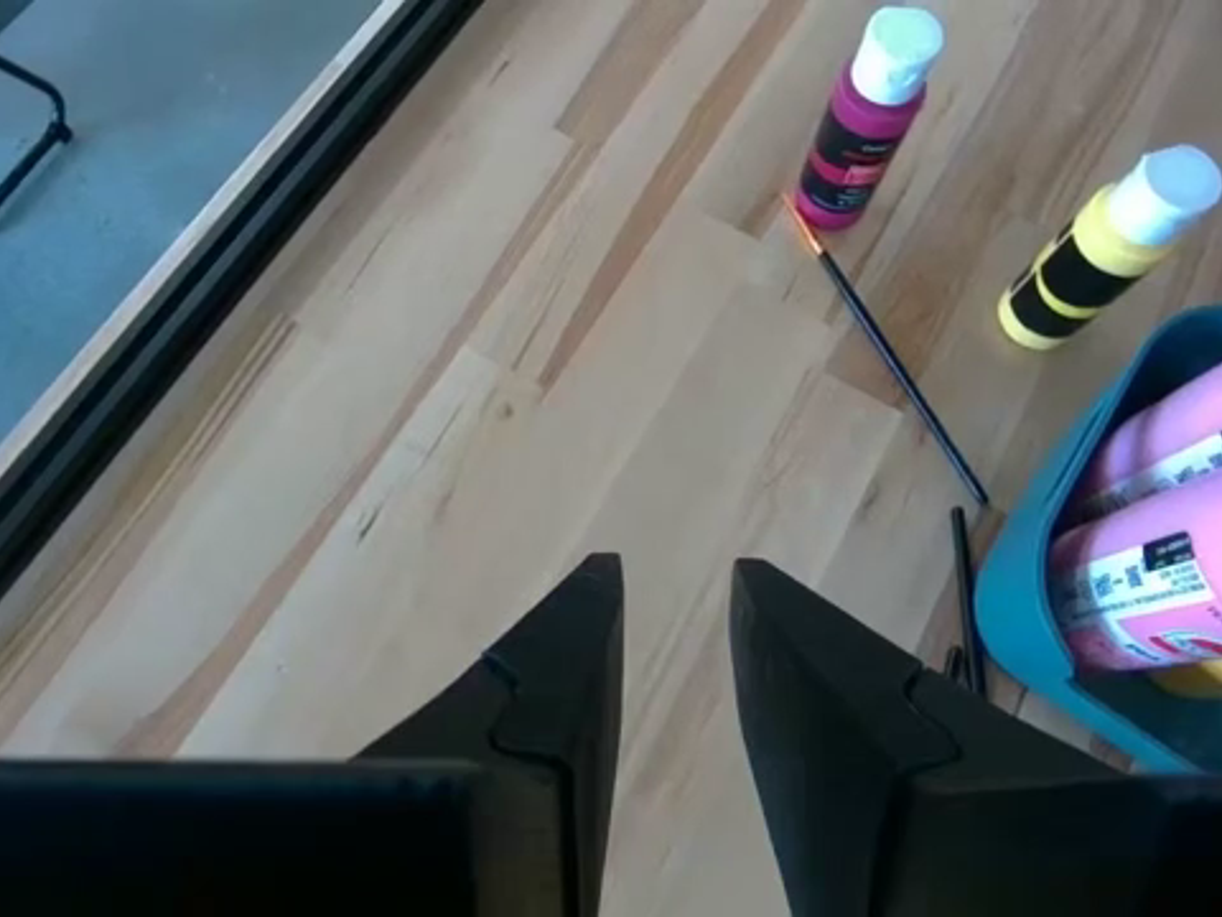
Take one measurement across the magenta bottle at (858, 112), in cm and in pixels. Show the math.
Physical size ≈ 3.1 cm
Edge pixels: (829, 98), (902, 134)
Size in pixels = √((902 - 829)² + (134 - 98)²) = 81 px
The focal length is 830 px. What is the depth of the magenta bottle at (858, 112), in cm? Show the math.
Distance = focal length × physical size / size in pixels = 830 × 3.1 / 81 = 31.8 cm
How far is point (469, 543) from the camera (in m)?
0.329
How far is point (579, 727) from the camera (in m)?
0.063
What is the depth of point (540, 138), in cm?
38.8
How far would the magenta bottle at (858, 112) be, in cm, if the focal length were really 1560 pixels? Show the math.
Distance = focal length × physical size / size in pixels = 1560 × 3.1 / 81 = 59.7 cm
